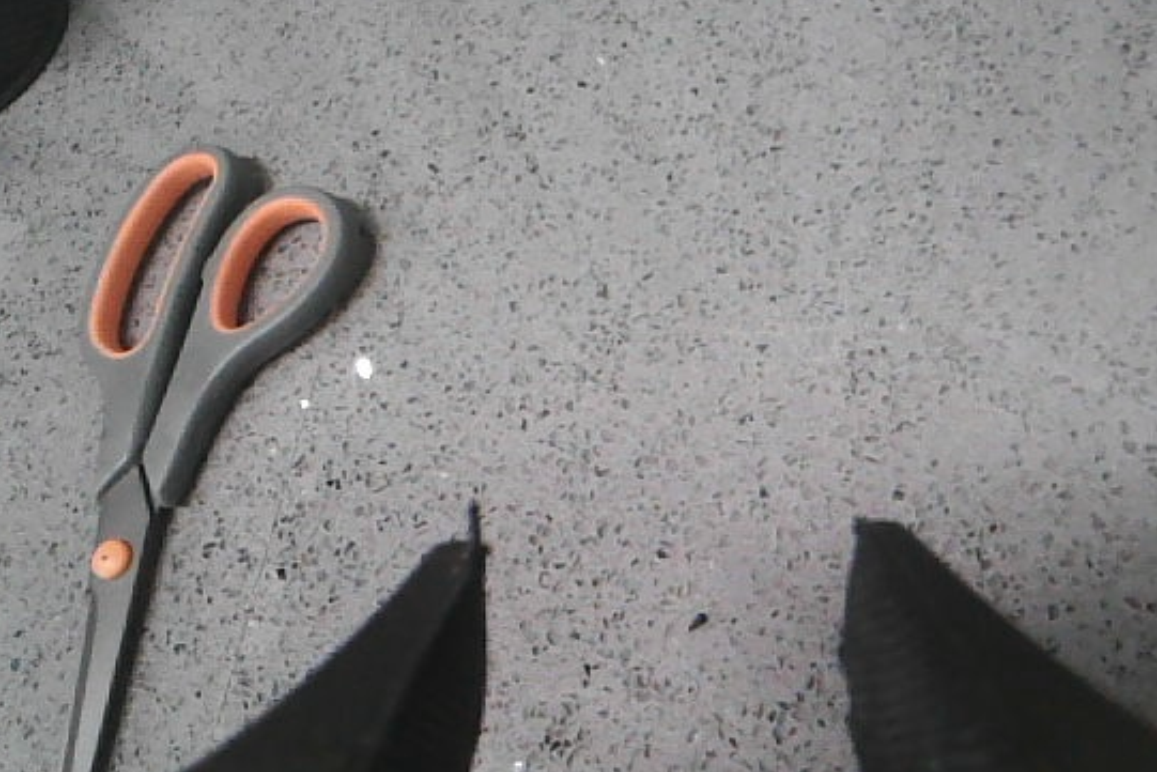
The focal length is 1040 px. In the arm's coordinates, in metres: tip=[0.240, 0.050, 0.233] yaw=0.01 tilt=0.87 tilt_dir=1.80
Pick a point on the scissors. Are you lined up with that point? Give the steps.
Scissors: pixel (174, 383)
Spot straight below the gripper: (819, 727)
Offset right in the image ~ -0.160 m
Offset up in the image ~ 0.093 m
Image right, in the arm's axes = (cos(yaw), sin(yaw)) = (cos(0.01), sin(0.01)) = (1.000, 0.010)
Image up, in the arm's axes = (-sin(yaw), cos(yaw)) = (-0.010, 1.000)
Move = offset right * image right + offset up * image up = -0.160 * (1.000, 0.010) + 0.093 * (-0.010, 1.000) = (-0.161, 0.091) m
New position = tip + move = (0.240, 0.050) + (-0.161, 0.091) = (0.079, 0.141) m
Distance to move = sqrt((-0.161)**2 + 0.091**2) = 0.185 m
Lined up (within 0.02 m)? 0.185 >= 0.02, so no
